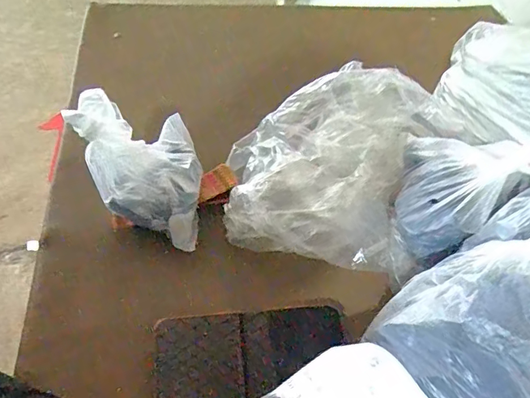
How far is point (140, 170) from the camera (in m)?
0.389
